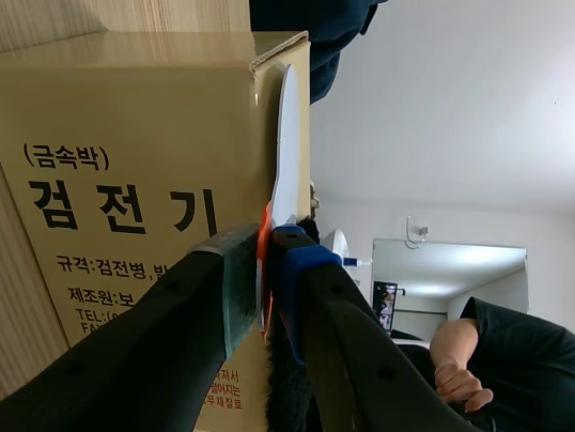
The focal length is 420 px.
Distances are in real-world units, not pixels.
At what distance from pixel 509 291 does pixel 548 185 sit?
31.29 inches

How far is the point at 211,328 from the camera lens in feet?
0.309

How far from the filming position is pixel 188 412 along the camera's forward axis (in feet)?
0.276

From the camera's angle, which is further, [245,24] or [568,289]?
[568,289]

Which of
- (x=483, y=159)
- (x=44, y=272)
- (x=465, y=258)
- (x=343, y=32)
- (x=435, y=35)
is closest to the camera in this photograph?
(x=44, y=272)

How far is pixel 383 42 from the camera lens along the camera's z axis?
4.167ft

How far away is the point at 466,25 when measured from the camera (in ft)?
3.777

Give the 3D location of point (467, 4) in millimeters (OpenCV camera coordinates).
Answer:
(474, -556, 1085)

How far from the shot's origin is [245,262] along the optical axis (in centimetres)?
11.3

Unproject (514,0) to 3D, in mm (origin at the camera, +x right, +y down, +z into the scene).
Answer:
(581, -552, 1048)

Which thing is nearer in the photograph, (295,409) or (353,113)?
(295,409)

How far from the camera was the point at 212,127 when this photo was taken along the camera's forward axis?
0.129 m

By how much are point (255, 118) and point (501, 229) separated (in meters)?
2.579

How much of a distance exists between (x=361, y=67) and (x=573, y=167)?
1103 millimetres

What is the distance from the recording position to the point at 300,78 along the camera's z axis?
18.4cm

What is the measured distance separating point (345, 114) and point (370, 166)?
0.460 metres

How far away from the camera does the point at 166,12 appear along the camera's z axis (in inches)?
11.12

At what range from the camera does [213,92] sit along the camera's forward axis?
12.4 centimetres

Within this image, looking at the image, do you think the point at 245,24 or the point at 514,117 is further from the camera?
the point at 514,117

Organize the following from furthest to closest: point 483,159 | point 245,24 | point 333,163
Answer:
point 333,163 > point 483,159 > point 245,24

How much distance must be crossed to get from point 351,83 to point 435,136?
0.472 m

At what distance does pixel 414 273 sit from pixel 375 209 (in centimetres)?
61.4

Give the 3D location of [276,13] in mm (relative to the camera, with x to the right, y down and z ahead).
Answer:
(-13, -245, 511)
